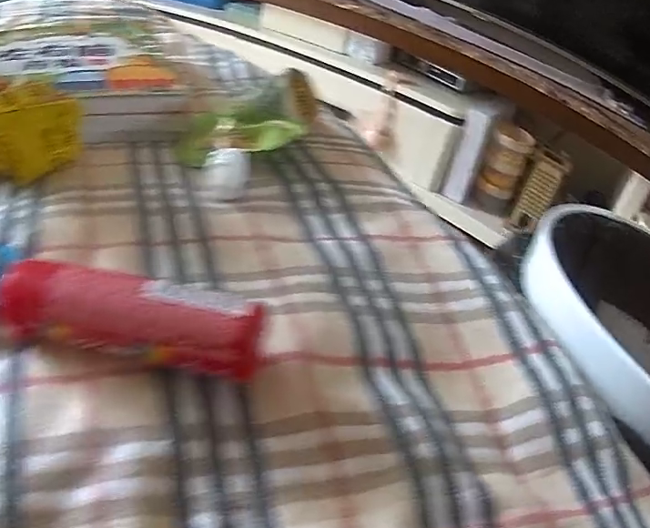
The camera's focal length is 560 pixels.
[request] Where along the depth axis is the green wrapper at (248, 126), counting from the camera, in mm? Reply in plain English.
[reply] Approximately 303 millimetres.
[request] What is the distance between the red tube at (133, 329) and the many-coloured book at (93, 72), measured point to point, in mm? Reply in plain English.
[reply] 245 millimetres
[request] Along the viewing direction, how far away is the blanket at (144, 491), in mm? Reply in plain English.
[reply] 148 millimetres from the camera.
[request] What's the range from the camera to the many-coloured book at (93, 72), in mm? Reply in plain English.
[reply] The depth is 337 millimetres.
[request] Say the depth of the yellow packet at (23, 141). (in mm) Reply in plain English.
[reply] Depth: 246 millimetres.
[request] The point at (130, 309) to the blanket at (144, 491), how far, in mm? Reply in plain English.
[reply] Around 57 millimetres, point to point.
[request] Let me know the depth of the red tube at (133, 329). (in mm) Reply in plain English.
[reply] That's 166 millimetres.
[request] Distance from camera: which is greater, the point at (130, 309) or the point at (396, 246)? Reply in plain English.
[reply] The point at (396, 246).
